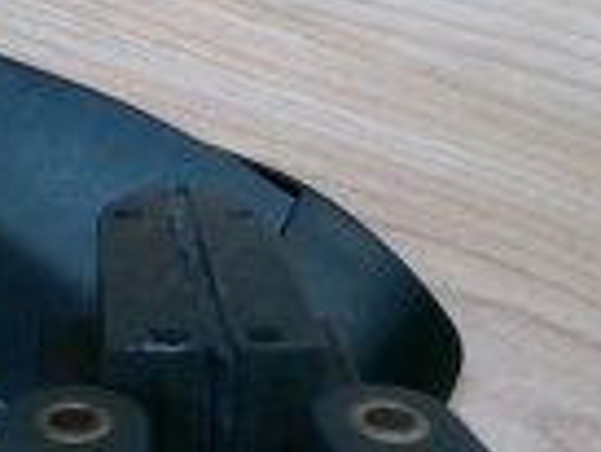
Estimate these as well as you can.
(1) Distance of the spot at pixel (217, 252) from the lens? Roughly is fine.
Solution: 0.08m
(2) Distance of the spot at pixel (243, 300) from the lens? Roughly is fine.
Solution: 0.07m
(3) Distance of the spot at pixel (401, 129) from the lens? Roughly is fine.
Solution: 0.15m
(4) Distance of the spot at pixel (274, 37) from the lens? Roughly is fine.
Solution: 0.16m
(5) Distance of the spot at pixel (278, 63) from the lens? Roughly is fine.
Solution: 0.16m
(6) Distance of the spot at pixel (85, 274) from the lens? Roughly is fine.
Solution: 0.11m
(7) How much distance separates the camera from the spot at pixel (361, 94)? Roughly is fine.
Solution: 0.15m
